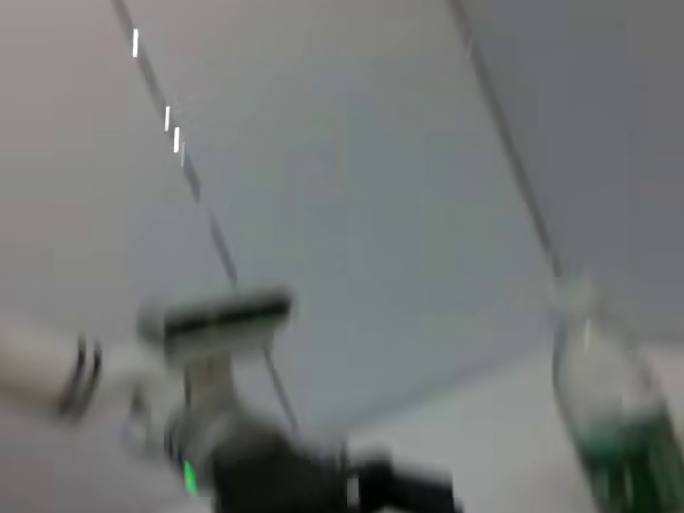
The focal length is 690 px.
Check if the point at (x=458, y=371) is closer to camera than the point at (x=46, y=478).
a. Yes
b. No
b. No
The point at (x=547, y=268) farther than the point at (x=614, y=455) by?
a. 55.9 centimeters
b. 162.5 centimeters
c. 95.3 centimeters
a. 55.9 centimeters
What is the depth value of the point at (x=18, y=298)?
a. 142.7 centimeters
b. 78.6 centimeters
b. 78.6 centimeters
